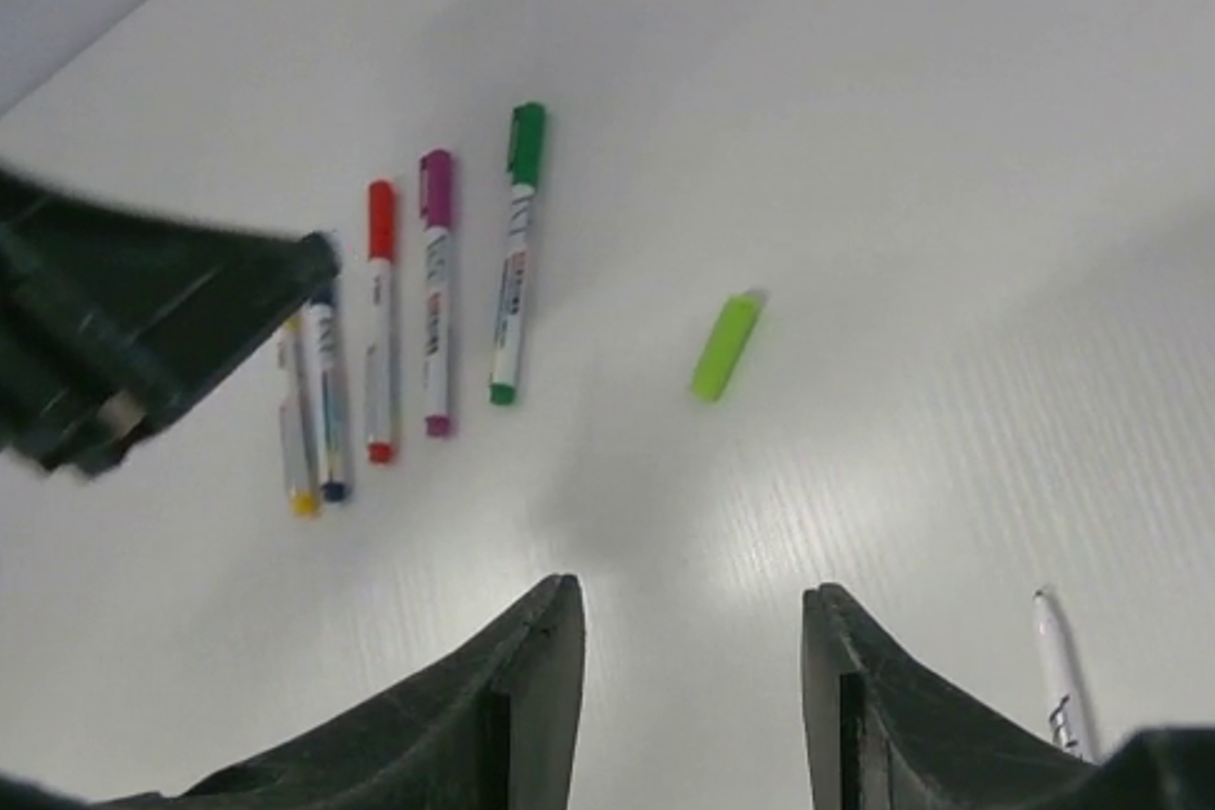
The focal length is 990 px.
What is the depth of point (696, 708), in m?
0.355
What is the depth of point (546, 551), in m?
0.397
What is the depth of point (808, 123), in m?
0.384
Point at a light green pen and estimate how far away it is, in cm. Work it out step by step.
Location: (526, 141)
Edges: (500, 404), (530, 103)
Size in pixels = sqrt((530 - 500)^2 + (404 - 103)^2) = 302 px
Real size: about 13.9 cm
Depth = focal length * real size / size in pixels = 990 * 13.9 / 302 = 45.6 cm
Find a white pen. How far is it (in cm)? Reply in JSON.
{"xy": [1058, 666], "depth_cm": 30.3}
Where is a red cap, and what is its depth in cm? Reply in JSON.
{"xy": [381, 193], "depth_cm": 47.3}
